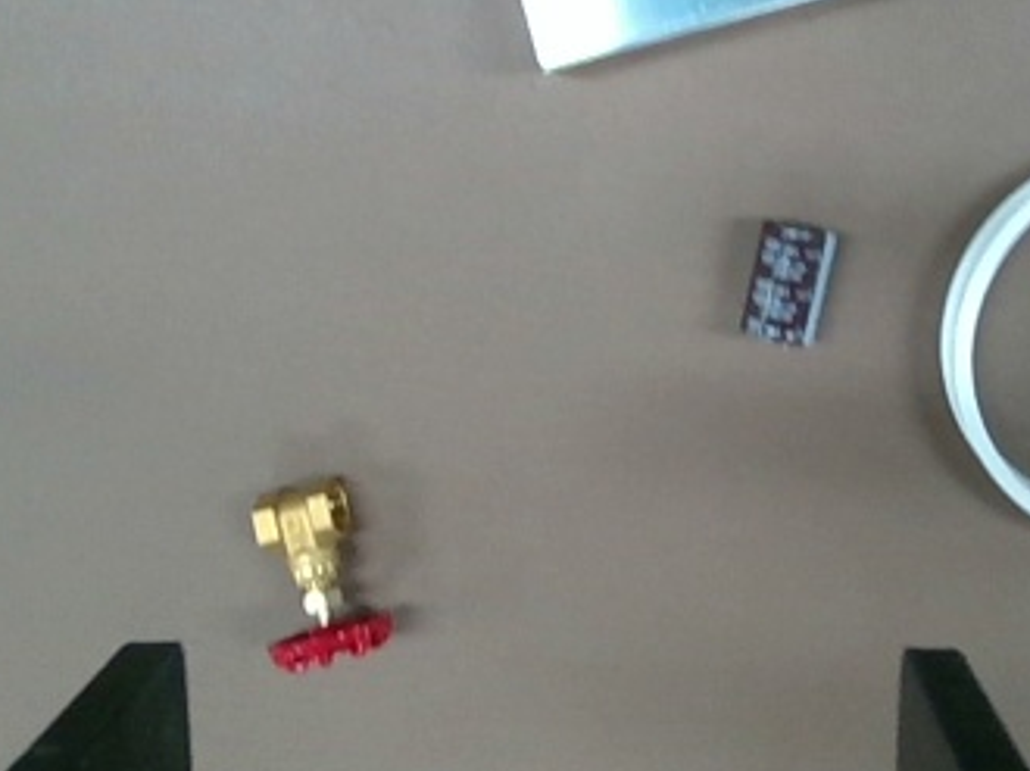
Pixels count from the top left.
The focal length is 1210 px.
### If the brass valve were slid straight up to the top edge of the photo, would it still be in the right half?
no

### If the image were rotated by two quarter turns, would the brass valve sit on the right or left?
right

